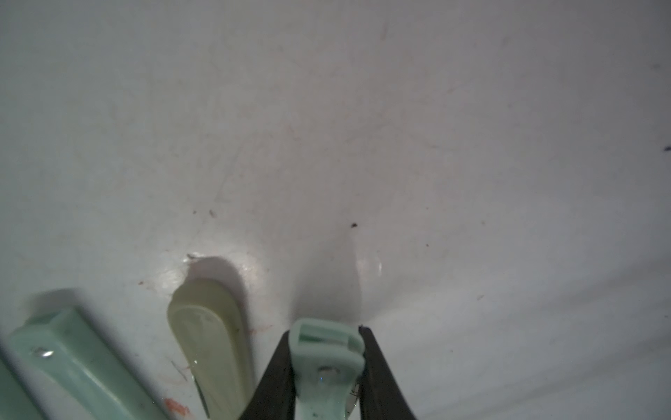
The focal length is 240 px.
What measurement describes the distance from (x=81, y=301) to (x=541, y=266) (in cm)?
17.7

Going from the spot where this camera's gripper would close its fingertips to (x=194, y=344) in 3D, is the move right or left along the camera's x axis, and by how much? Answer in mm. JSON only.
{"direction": "left", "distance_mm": 48}

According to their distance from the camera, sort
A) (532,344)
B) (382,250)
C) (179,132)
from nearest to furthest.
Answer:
(179,132) → (382,250) → (532,344)

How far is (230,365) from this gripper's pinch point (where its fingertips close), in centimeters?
3.8

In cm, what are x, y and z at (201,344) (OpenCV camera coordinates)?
(-4.5, 4.5, 8.5)

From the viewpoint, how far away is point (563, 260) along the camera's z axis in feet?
0.319

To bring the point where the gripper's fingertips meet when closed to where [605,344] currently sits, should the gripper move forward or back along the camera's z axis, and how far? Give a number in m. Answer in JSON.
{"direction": "forward", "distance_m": 0.029}

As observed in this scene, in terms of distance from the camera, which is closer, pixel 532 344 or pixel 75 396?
pixel 75 396

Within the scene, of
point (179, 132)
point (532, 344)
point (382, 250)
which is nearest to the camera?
point (179, 132)

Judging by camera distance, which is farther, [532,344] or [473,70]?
[532,344]

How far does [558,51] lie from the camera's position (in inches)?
2.59

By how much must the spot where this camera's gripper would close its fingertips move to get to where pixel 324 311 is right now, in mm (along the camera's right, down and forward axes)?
(-1, -12, 1)

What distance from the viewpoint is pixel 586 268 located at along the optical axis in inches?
3.95

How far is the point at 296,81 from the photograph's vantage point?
0.062 metres

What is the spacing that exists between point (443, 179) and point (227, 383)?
0.109 metres

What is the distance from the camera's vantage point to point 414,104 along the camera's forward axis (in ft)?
0.222

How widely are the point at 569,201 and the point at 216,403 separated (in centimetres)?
15.7

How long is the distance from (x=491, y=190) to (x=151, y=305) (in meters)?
0.128

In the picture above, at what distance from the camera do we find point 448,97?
0.223 ft

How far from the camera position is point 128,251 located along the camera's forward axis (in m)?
0.077

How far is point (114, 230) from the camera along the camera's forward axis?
7.4cm

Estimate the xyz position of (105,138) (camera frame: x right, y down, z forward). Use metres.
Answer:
(-0.059, -0.018, 0.063)

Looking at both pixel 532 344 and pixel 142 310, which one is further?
pixel 532 344

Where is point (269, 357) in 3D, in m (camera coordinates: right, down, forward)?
(-0.025, 0.061, 0.104)

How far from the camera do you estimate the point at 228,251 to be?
3.19 inches

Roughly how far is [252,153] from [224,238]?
0.095 feet

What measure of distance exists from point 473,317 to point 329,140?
99 millimetres
